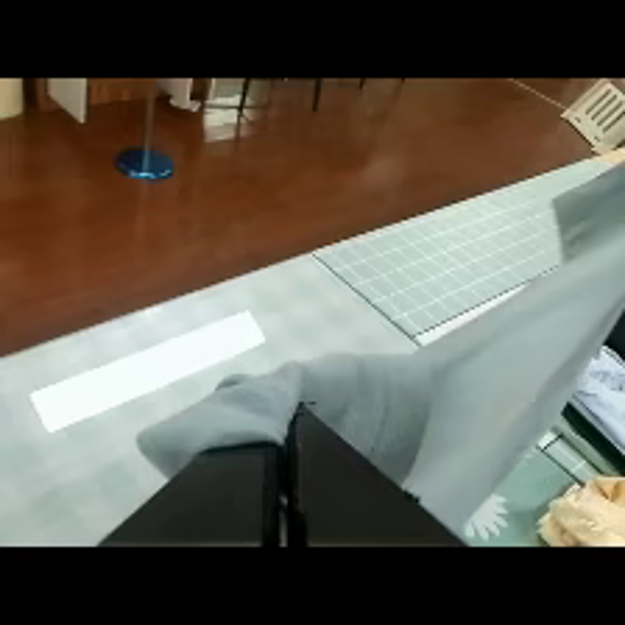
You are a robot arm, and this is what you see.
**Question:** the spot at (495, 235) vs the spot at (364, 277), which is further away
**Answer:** the spot at (495, 235)

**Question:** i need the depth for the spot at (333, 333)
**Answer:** approximately 106.8cm

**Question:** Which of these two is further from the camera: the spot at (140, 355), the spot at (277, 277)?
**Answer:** the spot at (277, 277)

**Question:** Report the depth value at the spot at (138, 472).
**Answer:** approximately 79.7cm

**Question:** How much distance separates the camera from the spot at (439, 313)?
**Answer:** approximately 117.0cm

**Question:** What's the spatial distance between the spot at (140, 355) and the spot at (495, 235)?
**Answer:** approximately 83.9cm

